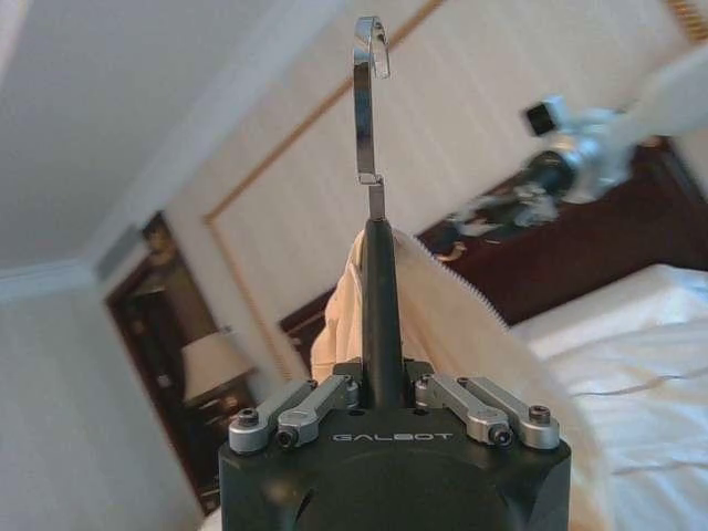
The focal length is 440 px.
the point at 612,132 camera depth (feet) = 2
the point at 655,259 camera depth (feet) = 5
the point at 162,262 camera depth (feet) = 10
the point at 206,304 camera depth (feet) = 9
